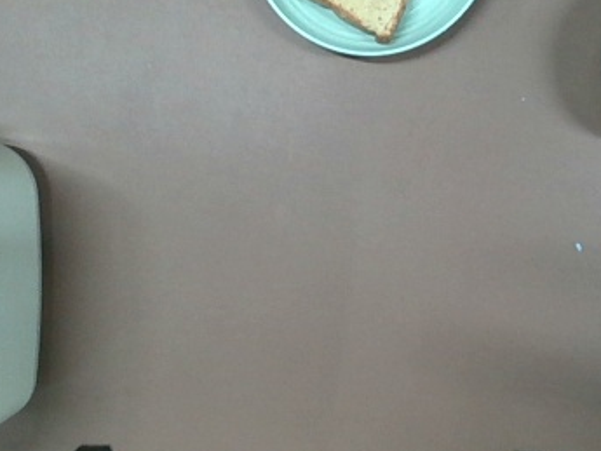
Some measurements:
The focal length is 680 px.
### How far is the spot at pixel <540, 244> from where the picture was taken? In cm, please. Just the number.
56.0

### How far back from the lens is the spot at pixel <587, 418>? In cm, please. Just the number.
56.9

### please estimate depth for the spot at pixel <108, 429>
In cm, please. Just the number.
63.4

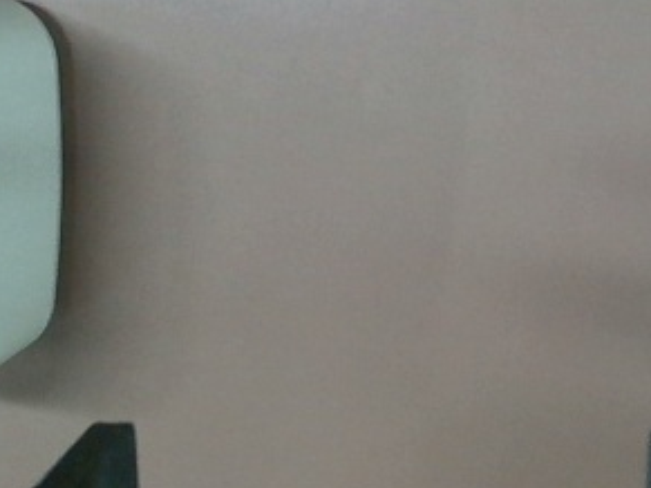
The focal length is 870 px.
### How far is the spot at pixel <110, 153> from where the picture was taken? In cm, please. Just the number.
62.6

### How far back from the lens is the spot at pixel <428, 142>? In cm, please. Just the number.
58.2

### please estimate depth for the spot at pixel <300, 350>
In cm, please. Just the number.
63.6

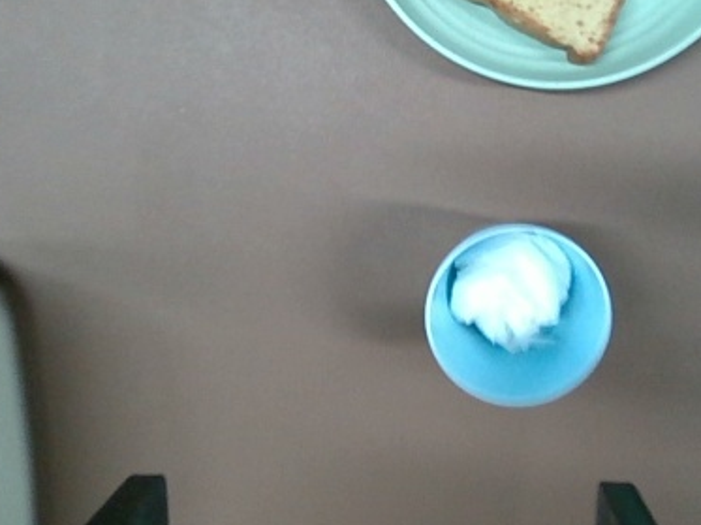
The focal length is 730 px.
### How far is the spot at pixel <226, 136> from where the picture was taken? In cm, please. Just the number.
38.4

### How far back from the lens is the spot at pixel <329, 160>? In cm, please. Just the number.
37.9

### please estimate depth for the spot at pixel <348, 396>
In cm, please. Just the number.
40.4

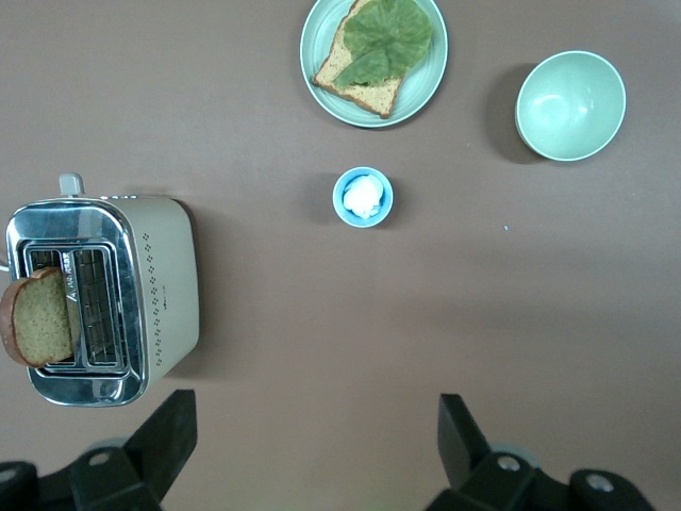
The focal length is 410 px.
### How far is the spot at pixel <382, 451> from where the picture was taken? In cm, please. Just the number.
67.4

### How far back from the lens is the spot at pixel <515, 106>? In cm, please. Just the number.
57.7

### please estimate depth for the spot at pixel <361, 26>
In cm, please. Just the number.
53.8

